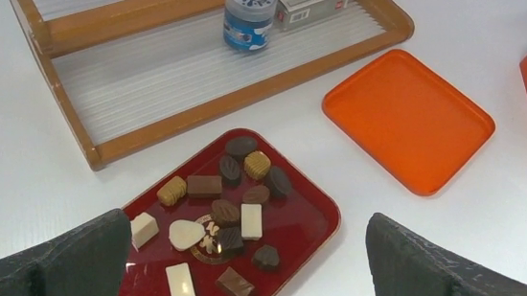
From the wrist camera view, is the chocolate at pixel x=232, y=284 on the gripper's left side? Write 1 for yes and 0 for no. 1
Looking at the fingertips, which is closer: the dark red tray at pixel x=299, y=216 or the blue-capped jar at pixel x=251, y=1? The dark red tray
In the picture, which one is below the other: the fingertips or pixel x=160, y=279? Pixel x=160, y=279
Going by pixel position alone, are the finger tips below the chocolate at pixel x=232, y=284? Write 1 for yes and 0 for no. 0
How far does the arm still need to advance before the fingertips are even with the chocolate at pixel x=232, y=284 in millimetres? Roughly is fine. 82 millimeters
